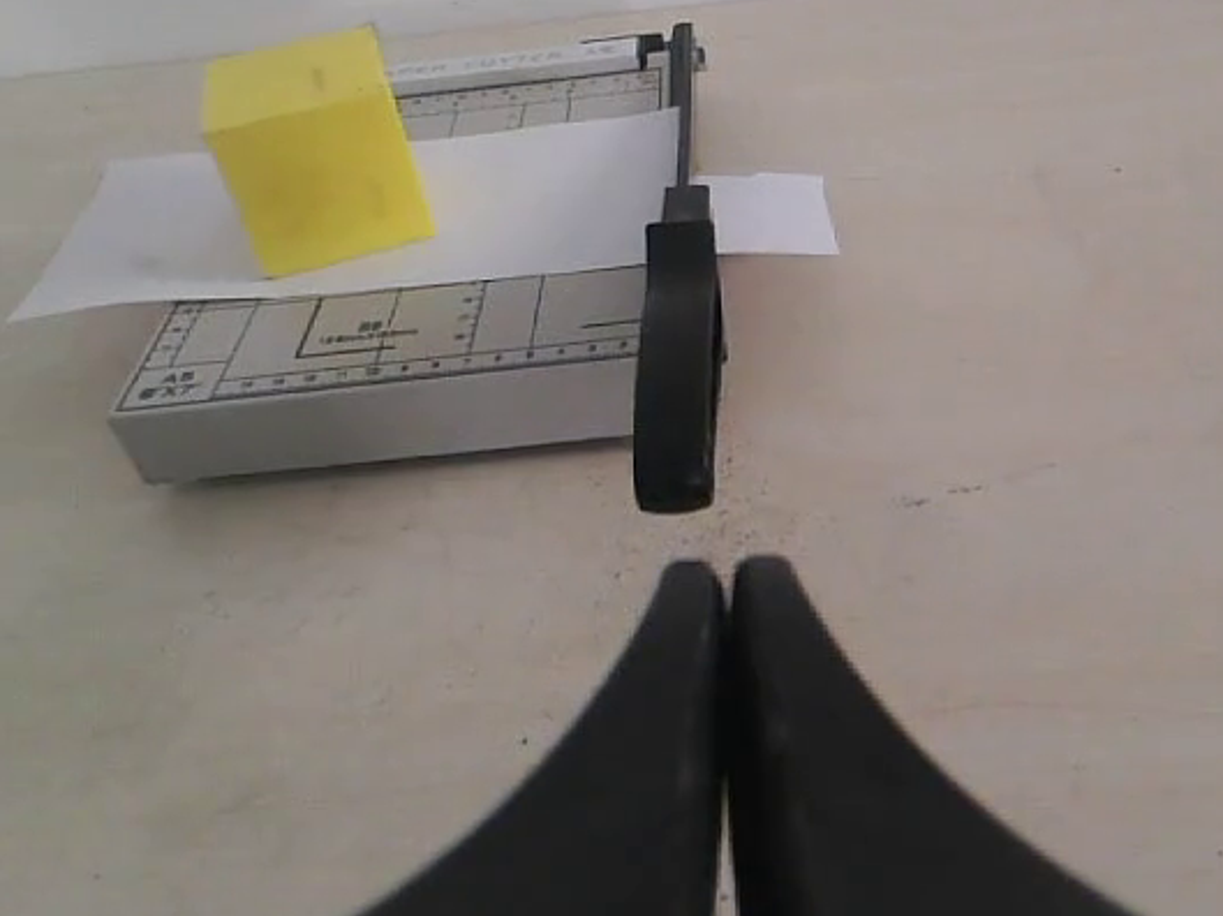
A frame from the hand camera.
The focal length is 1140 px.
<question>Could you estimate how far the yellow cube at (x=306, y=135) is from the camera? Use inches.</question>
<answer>About 15.2 in.</answer>
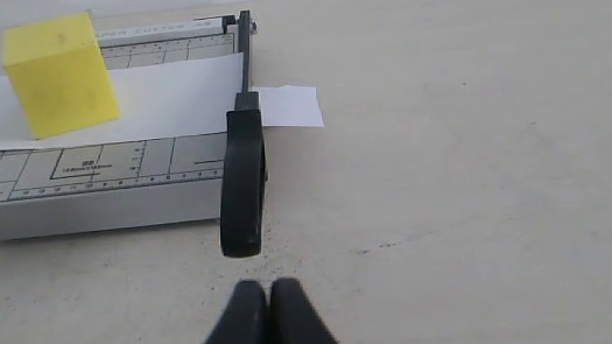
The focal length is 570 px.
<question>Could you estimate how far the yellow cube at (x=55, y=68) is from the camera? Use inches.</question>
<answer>About 15.2 in.</answer>
